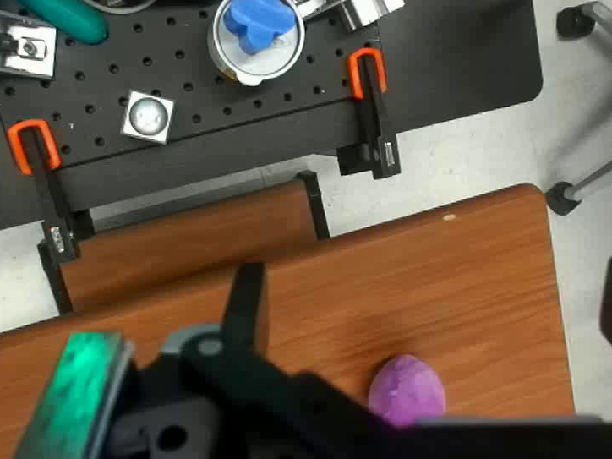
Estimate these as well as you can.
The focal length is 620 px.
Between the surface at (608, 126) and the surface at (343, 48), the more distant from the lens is the surface at (608, 126).
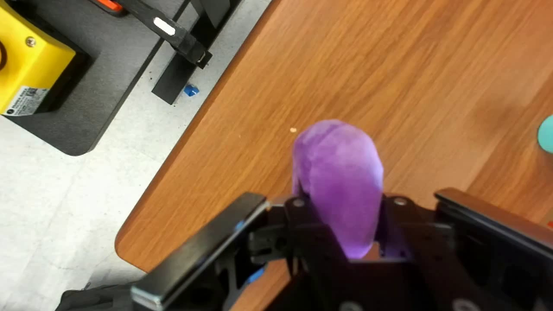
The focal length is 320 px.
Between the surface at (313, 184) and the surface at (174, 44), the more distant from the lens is the surface at (174, 44).
